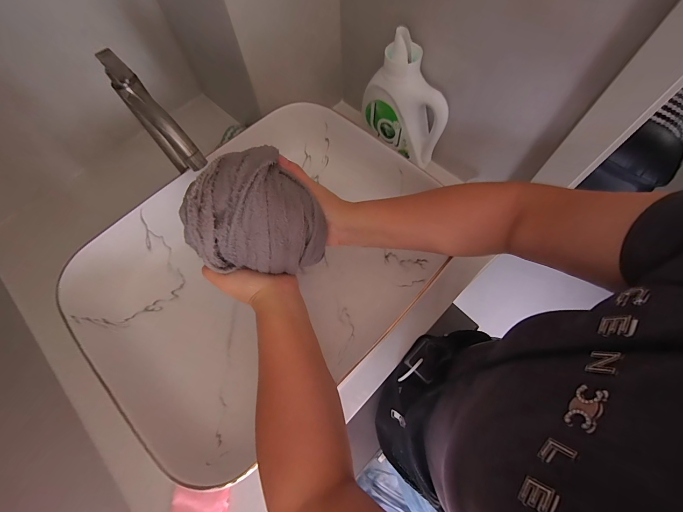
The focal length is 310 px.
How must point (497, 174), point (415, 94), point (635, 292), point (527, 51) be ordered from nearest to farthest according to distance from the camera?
point (635, 292) < point (527, 51) < point (415, 94) < point (497, 174)

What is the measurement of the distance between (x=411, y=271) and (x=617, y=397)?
32.2 centimetres

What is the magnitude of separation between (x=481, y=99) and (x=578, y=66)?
0.137 metres

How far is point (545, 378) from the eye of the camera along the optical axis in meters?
0.240

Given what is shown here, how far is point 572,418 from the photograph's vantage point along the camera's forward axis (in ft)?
0.671

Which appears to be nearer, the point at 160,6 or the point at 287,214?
the point at 287,214

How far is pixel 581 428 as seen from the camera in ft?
0.642

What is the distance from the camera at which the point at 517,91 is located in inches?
17.25

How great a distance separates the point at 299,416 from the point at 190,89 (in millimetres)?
751

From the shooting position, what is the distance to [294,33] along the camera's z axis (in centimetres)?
57.0

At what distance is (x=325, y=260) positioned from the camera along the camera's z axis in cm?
54.9

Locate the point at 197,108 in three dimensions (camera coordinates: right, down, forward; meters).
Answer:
(-0.336, -0.343, 0.724)

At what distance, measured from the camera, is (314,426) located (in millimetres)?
287

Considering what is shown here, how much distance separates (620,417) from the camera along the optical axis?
18.3 cm

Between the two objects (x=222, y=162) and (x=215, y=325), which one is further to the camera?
(x=215, y=325)

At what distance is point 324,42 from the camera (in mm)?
618

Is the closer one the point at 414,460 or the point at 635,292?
the point at 635,292

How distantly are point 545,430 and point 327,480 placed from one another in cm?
17.4

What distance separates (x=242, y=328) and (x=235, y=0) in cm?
48.2

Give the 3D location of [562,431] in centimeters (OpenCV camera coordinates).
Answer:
(14.4, 11.5, 20.3)

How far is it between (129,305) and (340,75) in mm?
618

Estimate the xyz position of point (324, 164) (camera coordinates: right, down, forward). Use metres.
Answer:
(-0.033, -0.180, 0.612)

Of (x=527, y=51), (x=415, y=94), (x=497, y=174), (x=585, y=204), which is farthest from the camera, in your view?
(x=497, y=174)
